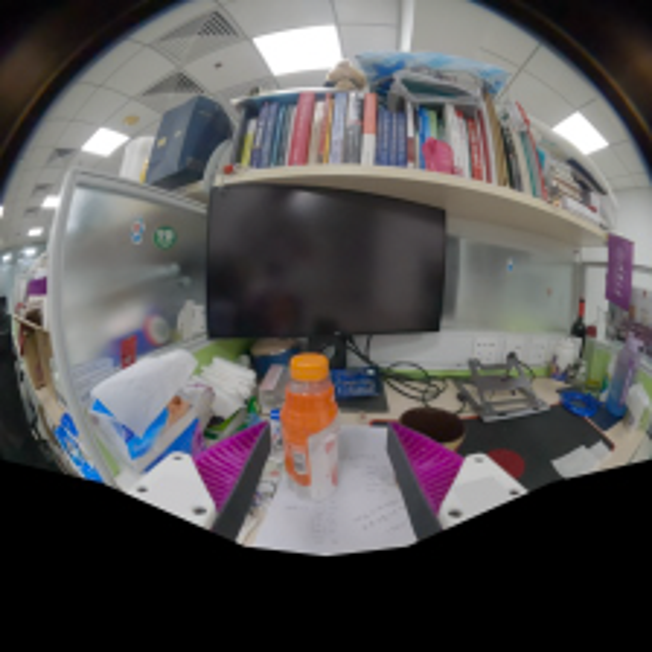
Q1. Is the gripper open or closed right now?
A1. The gripper is open, with a gap between its two fingers.

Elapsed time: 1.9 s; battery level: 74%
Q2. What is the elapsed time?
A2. The elapsed time is 1.9 s.

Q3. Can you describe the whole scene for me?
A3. This is a cluttered office desk with partitions around it and ceiling lights overhead. A row of books sits above a large screen that is dark, and papers, cables and other items are spread over the desk. Two gripper fingers with purple ribbed pads reach in from the bottom of the view.

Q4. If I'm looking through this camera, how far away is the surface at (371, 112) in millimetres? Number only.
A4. 417

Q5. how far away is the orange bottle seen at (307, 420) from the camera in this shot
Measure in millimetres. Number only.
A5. 222

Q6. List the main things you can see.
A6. I can see a dark monitor, a row of books, a bottle of orange drink, papers, black cables, a metal stand and a gripper with purple pads.

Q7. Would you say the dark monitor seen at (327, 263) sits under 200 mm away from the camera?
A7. no

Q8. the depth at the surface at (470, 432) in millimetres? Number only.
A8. 415

